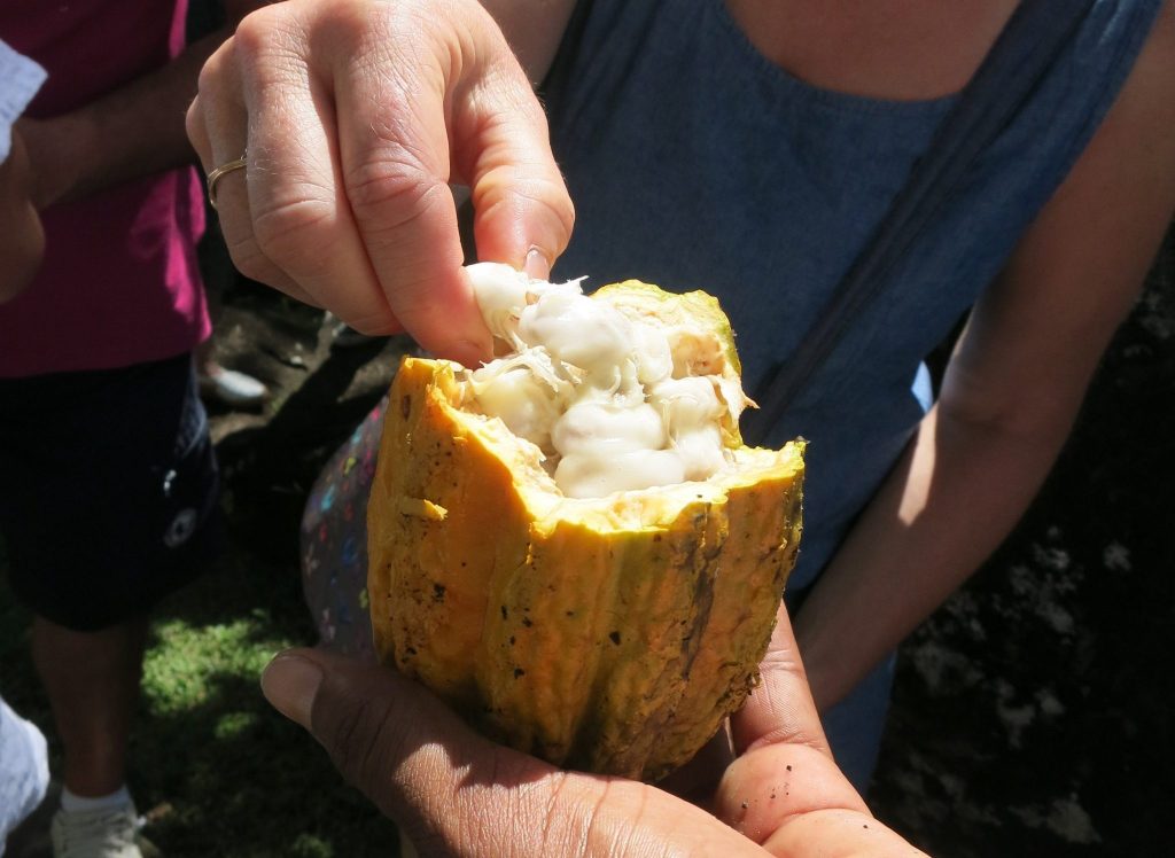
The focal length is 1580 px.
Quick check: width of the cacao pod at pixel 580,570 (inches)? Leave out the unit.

3.5

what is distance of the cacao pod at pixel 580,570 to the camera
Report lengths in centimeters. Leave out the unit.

31.2

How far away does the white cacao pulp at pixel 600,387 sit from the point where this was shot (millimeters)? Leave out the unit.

343

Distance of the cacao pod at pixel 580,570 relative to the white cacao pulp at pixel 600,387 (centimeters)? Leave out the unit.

4.9

